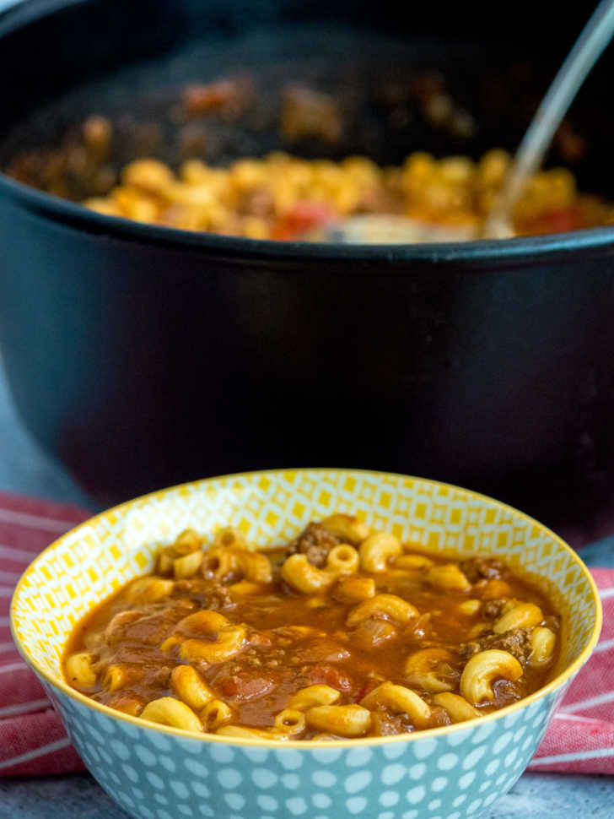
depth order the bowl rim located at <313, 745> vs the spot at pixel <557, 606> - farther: The spot at pixel <557, 606>.
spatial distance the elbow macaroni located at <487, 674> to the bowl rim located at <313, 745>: 6 centimetres.
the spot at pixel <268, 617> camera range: 54 centimetres.
